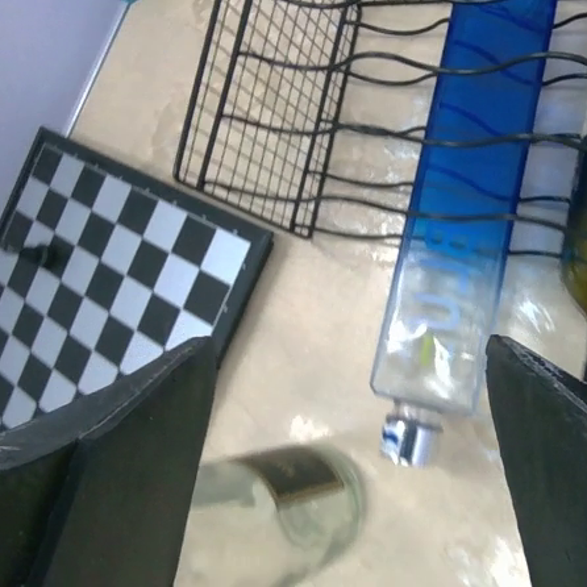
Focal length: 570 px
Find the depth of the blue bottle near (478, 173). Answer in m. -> 0.32
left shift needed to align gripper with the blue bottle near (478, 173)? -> No.
